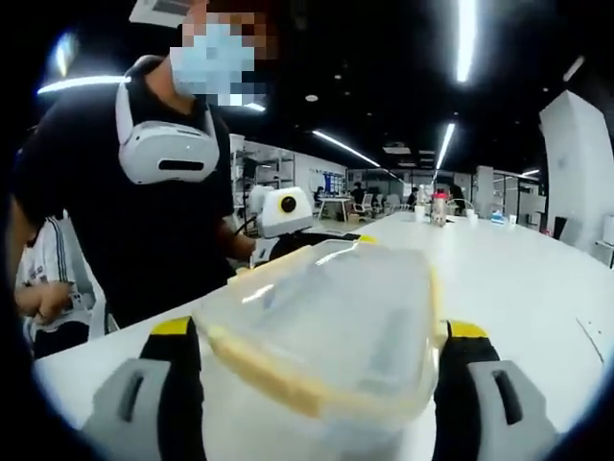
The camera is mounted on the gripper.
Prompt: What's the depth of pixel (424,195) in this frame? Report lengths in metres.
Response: 1.213 m

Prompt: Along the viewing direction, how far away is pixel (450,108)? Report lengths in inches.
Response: 99.1 in

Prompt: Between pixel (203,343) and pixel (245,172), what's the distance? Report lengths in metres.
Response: 3.720 m

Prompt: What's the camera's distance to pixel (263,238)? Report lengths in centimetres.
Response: 28.0 cm

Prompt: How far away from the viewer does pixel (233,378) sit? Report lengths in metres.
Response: 0.124 m

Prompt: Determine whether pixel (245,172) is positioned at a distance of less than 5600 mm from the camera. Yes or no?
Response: Yes

